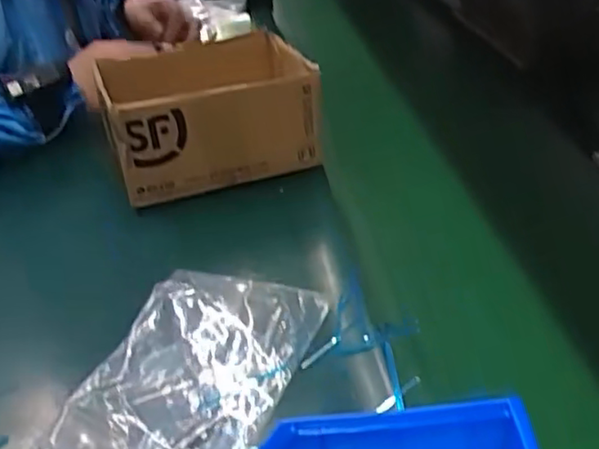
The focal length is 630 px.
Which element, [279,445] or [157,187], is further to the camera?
[157,187]

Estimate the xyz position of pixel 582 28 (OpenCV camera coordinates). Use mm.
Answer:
(451, -312, 984)

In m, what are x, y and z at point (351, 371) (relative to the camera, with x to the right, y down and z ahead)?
(0.036, 0.100, 0.425)

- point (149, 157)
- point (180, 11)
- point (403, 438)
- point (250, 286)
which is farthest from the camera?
point (180, 11)

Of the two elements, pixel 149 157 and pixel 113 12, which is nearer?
pixel 149 157

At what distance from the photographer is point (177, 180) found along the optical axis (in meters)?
0.595

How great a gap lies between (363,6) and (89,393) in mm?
1271

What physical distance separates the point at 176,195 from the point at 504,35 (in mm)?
770

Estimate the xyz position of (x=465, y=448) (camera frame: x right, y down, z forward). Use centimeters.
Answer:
(8.3, 11.2, 31.0)

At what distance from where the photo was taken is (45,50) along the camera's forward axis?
782 mm

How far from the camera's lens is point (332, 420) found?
0.299 m

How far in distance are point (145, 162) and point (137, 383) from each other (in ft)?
0.750

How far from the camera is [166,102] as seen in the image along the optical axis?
0.550m

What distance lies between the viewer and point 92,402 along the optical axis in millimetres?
406

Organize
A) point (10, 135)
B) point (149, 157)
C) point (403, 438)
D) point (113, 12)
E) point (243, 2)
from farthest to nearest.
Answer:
point (243, 2) > point (113, 12) > point (10, 135) > point (149, 157) > point (403, 438)

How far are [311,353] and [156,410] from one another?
0.106 metres

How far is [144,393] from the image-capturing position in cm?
40.8

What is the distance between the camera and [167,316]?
0.441m

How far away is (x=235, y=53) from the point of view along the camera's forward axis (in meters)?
0.702

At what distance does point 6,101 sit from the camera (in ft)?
2.190

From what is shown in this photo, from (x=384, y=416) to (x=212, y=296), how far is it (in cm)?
21.8

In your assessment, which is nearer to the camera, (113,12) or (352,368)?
(352,368)

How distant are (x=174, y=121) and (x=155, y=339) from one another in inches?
8.50
